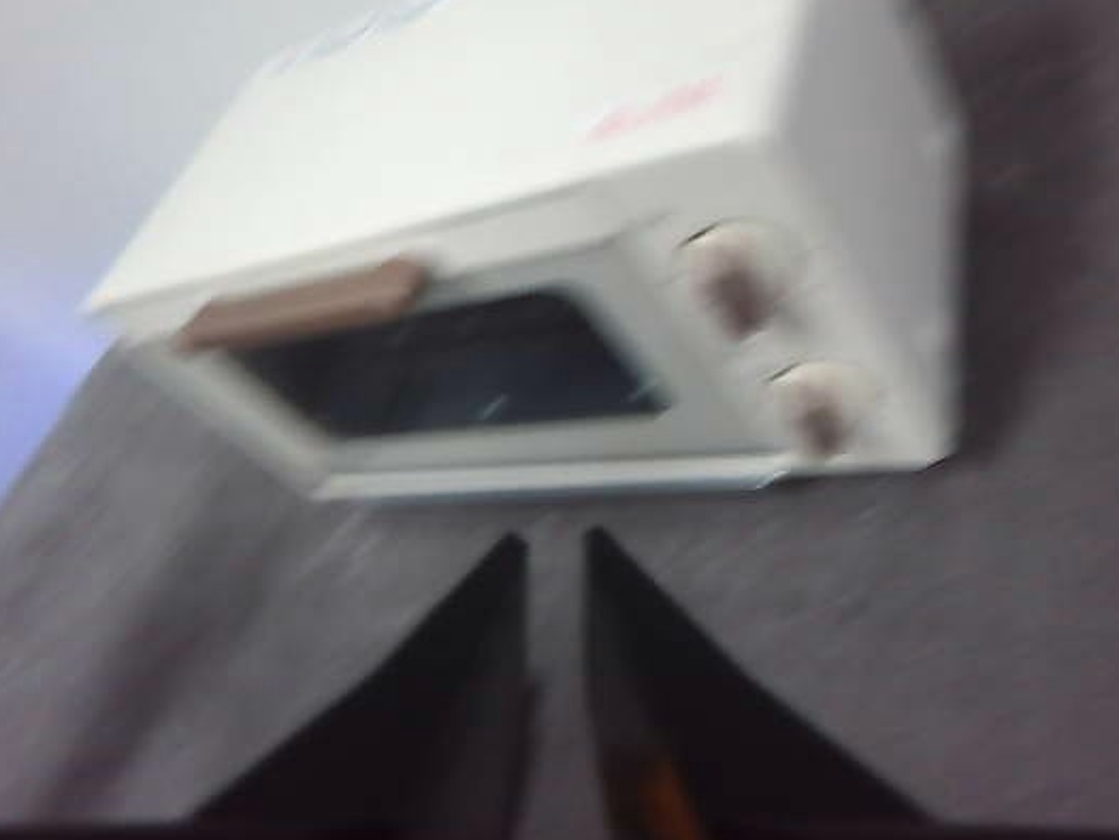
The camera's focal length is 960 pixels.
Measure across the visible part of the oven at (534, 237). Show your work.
Physical size ≈ 26.1 cm
Opposite edges: (433, 4), (645, 490)
Apparent size = √((645 - 433)² + (490 - 4)²) = 530 px
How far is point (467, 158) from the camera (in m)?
0.352
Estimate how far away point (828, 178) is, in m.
0.305
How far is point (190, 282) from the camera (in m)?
0.419
